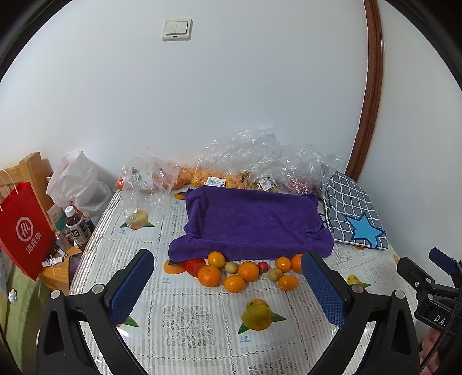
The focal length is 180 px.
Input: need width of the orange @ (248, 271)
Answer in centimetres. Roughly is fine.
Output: Somewhere near 4 centimetres.
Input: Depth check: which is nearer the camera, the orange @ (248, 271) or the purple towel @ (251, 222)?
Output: The orange is nearer the lens.
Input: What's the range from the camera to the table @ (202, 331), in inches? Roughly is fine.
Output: 9 inches from the camera.
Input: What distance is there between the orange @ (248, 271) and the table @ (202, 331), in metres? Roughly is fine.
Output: About 0.13 metres.
